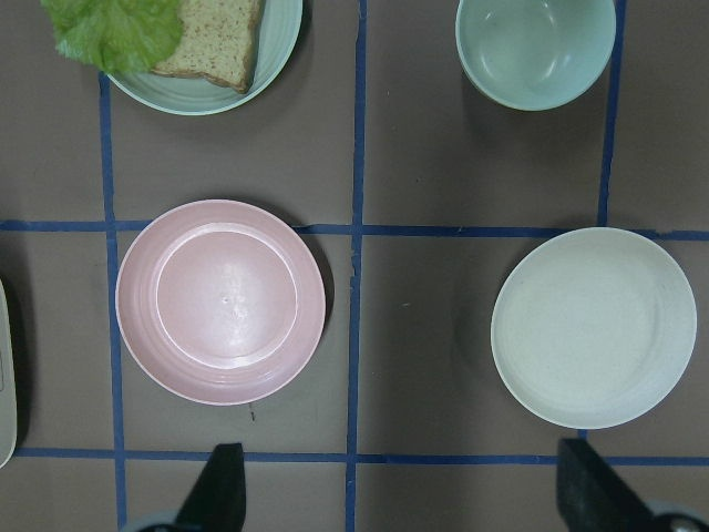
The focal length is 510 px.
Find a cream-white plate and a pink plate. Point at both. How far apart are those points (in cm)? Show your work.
Cream-white plate: pixel (594, 327), depth ≈ 51.6 cm
Pink plate: pixel (219, 293), depth ≈ 51.3 cm
Offset in the image plane ≈ 37.7 cm
Depth offset = 51.6 - 51.3 = 0.3 cm
Total distance = √(offset in the image plane² + depth offset²) = √(37.7² + 0.3²) = 37.7 cm
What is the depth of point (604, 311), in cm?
51.4
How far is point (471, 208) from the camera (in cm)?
50.7
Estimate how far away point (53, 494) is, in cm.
54.2
